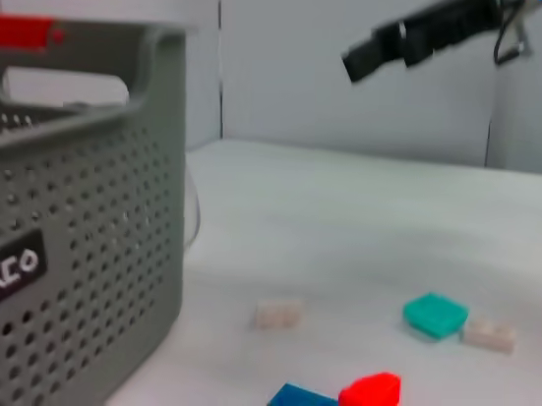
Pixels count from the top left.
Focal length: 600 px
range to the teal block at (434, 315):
39.8 cm
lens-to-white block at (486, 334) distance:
38.2 cm
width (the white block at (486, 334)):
1.8 cm
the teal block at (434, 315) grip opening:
3.6 cm
